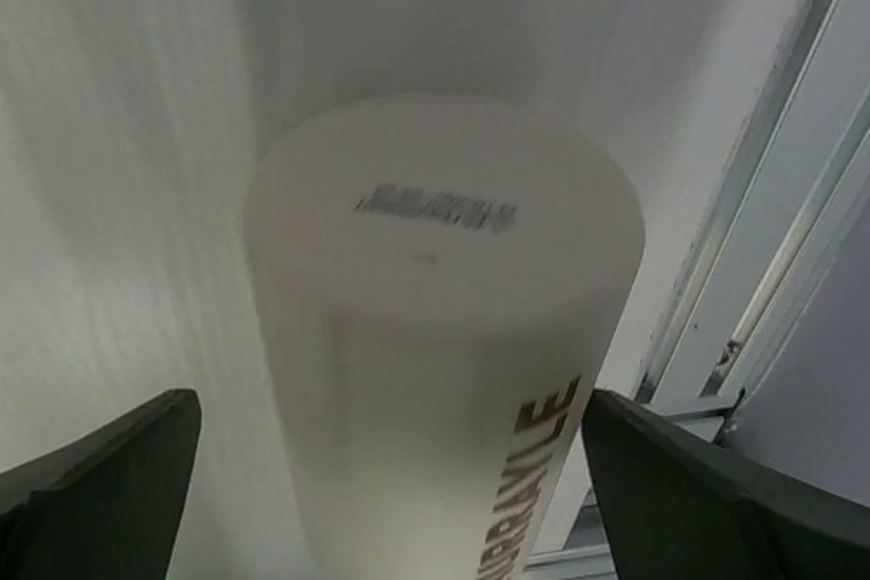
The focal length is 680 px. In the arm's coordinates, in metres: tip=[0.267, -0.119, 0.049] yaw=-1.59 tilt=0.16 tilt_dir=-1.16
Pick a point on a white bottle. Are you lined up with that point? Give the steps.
White bottle: at (439, 343)
Where the gripper would land: (387, 402)
Offset right in the picture ≈ 0.004 m
Offset up in the picture ≈ 0.050 m
Picture right, in the arm's axes = (cos(yaw), sin(yaw)) = (cos(-1.59), sin(-1.59)) = (-0.019, -1.000)
Picture up, in the arm's axes = (-sin(yaw), cos(yaw)) = (1.000, -0.019)
Move = offset right × picture right + offset up × picture up = 0.004 × (-0.019, -1.000) + 0.050 × (1.000, -0.019) = (0.050, -0.005) m
New position = tip + move = (0.267, -0.119) + (0.050, -0.005) = (0.317, -0.124) m
Length of the move = √(0.050² + (-0.005)²) = 0.050 m
Lined up (within 0.02 m)? 0.050 ≥ 0.02, so no
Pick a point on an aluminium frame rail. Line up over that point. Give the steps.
Aluminium frame rail: at (806, 150)
Where the gripper would land: (387, 402)
Offset right in the picture ≈ 0.120 m
Offset up in the picture ≈ 0.021 m
Picture right, in the arm's axes = (cos(yaw), sin(yaw)) = (cos(-1.59), sin(-1.59)) = (-0.019, -1.000)
Picture up, in the arm's axes = (-sin(yaw), cos(yaw)) = (1.000, -0.019)
Move = offset right × picture right + offset up × picture up = 0.120 × (-0.019, -1.000) + 0.021 × (1.000, -0.019) = (0.019, -0.120) m
New position = tip + move = (0.267, -0.119) + (0.019, -0.120) = (0.286, -0.239) m
Length of the move = √(0.019² + (-0.120)²) = 0.121 m
Lined up before the move (within 0.02 m)? 0.121 ≥ 0.02, so no
